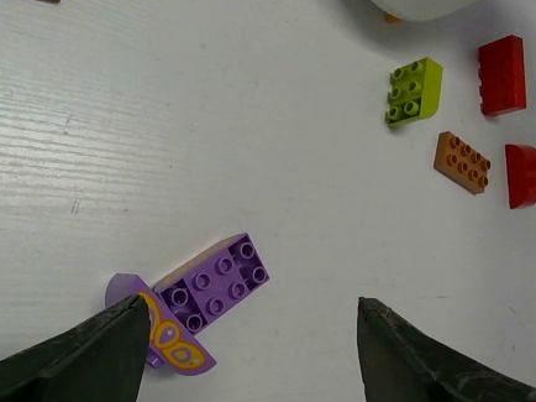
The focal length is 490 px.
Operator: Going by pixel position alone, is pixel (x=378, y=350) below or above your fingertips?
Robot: Pixel (x=378, y=350) appears below the fingertips in the image.
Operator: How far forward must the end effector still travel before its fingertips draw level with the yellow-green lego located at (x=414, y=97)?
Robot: 23.5 centimetres more.
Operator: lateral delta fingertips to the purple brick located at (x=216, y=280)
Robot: Roughly 2.4 centimetres left for the purple brick located at (x=216, y=280).
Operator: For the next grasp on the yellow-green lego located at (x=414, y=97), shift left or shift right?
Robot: Right, that's it.
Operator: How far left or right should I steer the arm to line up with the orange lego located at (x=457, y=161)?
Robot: Estimate: 16.2 centimetres right.
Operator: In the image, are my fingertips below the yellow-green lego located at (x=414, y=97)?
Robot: Yes.
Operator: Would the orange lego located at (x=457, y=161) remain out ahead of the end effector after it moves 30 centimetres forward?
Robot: no
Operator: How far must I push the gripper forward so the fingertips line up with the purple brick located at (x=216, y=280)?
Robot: 7.6 centimetres ahead.
